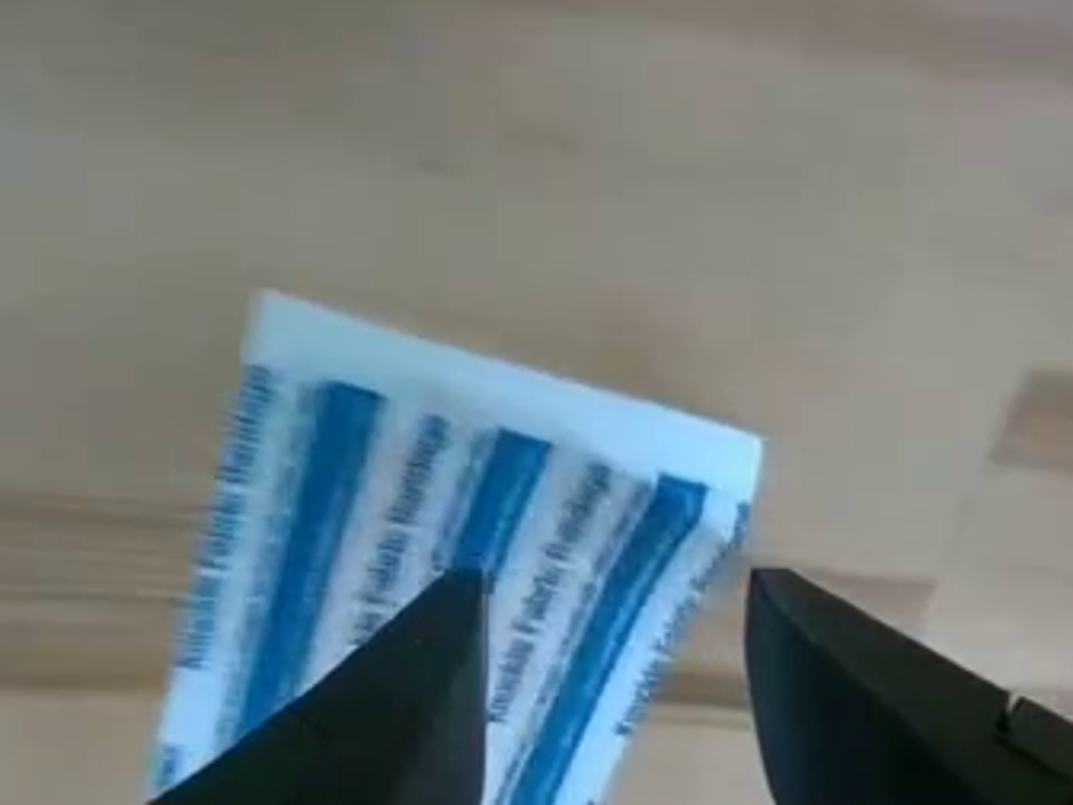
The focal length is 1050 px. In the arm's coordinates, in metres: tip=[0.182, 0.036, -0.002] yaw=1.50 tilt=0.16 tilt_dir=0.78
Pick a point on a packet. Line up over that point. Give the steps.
Packet: pixel (362, 535)
Spot straight below the gripper: (617, 558)
Gap right in the picture ≈ -0.029 m
Gap up in the picture ≈ 0.006 m
Picture right, in the arm's axes = (cos(yaw), sin(yaw)) = (cos(1.50), sin(1.50)) = (0.071, 0.997)
Picture up, in the arm's axes = (-sin(yaw), cos(yaw)) = (-0.997, 0.071)
Move = gap right × picture right + gap up × picture up = -0.029 × (0.071, 0.997) + 0.006 × (-0.997, 0.071) = (-0.008, -0.028) m
New position = tip + move = (0.182, 0.036) + (-0.008, -0.028) = (0.174, 0.008) m
Distance to move = √((-0.008)² + (-0.028)²) = 0.029 m
Already lined up (within 0.02 m)? 0.029 ≥ 0.02, so no
